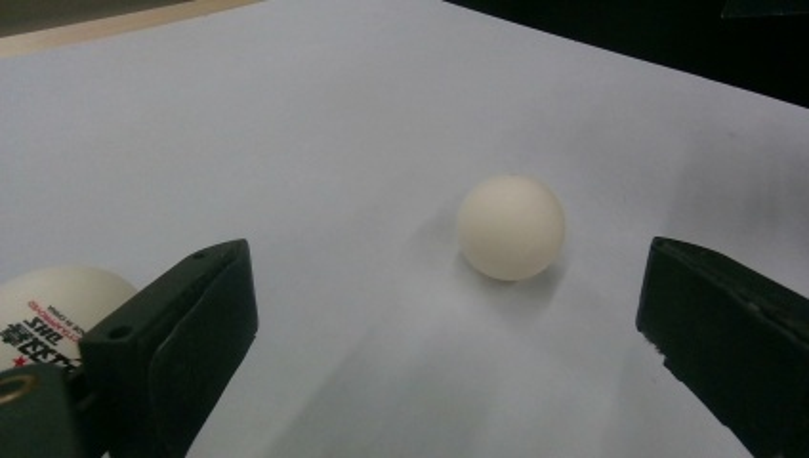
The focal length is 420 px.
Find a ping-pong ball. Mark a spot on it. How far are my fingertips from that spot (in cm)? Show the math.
Where the fingertips would meet: at (440, 256), depth ≈ 11.4 cm
Ping-pong ball: at (510, 214), depth ≈ 14.1 cm
Forward = object depth − fingertip depth = 14.1 − 11.4 = 2.7 cm
Right of the fingertips ≈ 2.6 cm
Down from the fingertips ≈ -1.2 cm
Distance = √(forward² + right² + down²) = √(2.7² + 2.6² + (-1.2)²) = 3.9 cm
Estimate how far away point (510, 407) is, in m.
0.129
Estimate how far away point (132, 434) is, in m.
0.055
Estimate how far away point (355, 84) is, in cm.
27.5
